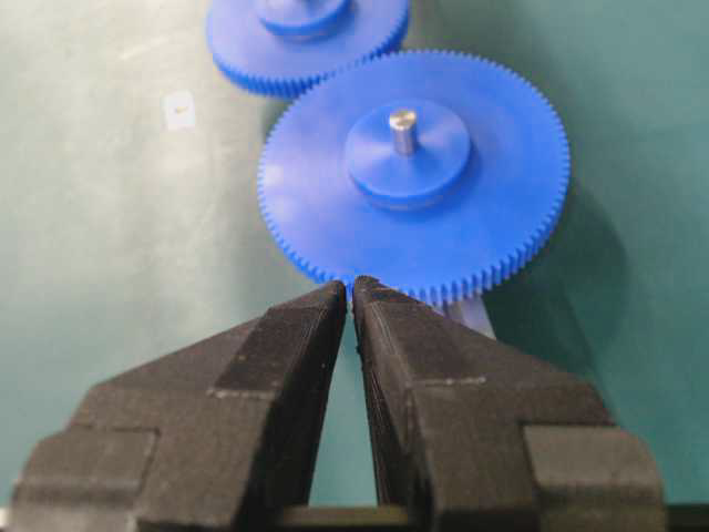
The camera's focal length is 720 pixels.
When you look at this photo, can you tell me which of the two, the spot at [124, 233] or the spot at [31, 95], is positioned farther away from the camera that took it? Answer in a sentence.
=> Of the spot at [124, 233] and the spot at [31, 95], the camera is farther from the spot at [31, 95].
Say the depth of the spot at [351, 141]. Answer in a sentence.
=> The spot at [351, 141] appears at a camera distance of 35.0 cm.
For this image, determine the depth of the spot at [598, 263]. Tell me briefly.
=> The scene depth at the spot at [598, 263] is 36.3 cm.
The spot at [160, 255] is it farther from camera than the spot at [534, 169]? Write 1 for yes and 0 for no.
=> 1
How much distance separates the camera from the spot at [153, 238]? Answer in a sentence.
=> From the viewpoint of this photo, the spot at [153, 238] is 41.8 cm away.
